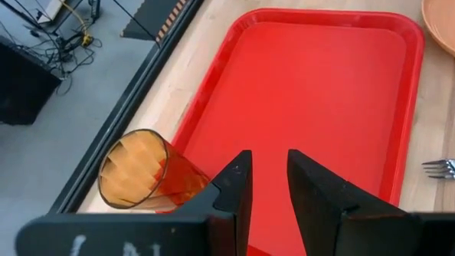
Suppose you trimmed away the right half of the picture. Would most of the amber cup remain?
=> yes
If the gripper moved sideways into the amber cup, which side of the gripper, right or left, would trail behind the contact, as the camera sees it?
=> right
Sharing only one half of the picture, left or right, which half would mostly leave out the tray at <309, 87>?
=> left
